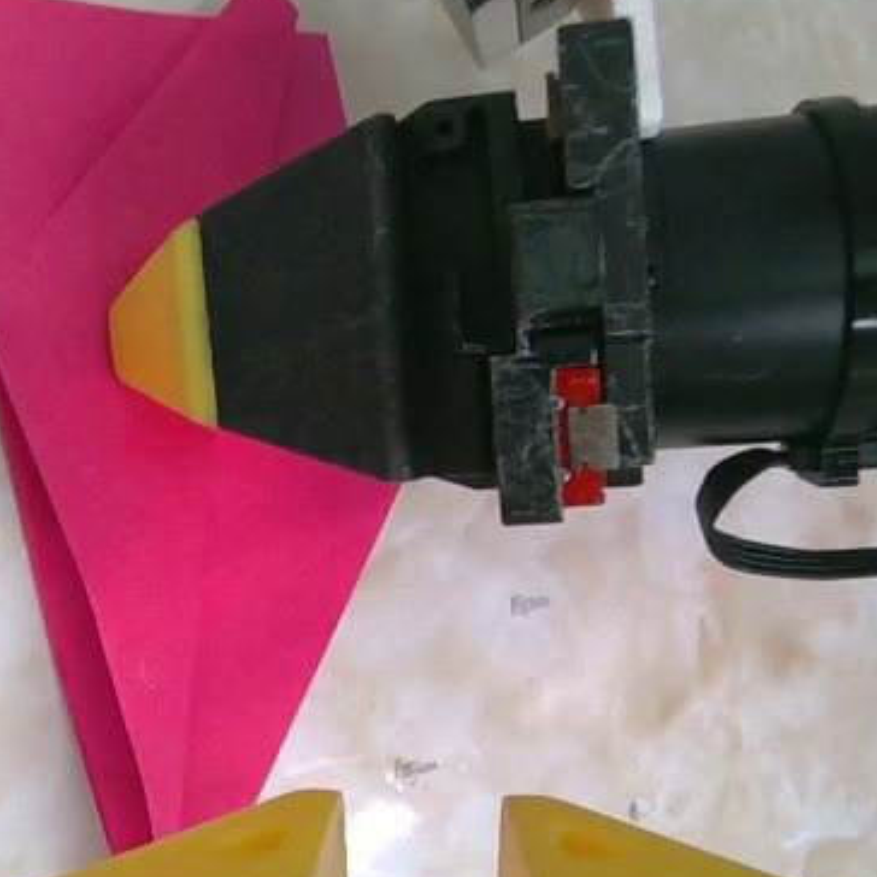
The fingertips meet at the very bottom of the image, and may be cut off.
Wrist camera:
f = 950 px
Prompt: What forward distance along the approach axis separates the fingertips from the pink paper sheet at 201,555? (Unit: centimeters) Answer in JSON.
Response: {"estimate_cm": 10.2}

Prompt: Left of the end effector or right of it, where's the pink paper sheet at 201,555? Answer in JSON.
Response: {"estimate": "left"}

